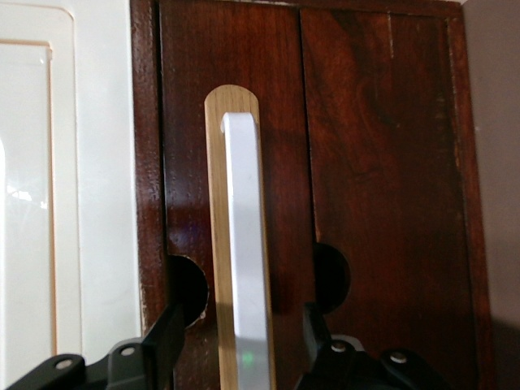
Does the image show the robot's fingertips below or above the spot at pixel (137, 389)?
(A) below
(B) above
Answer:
(B) above
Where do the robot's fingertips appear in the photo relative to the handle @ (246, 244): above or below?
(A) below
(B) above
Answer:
(A) below
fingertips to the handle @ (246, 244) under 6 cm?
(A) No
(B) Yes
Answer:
(B) Yes
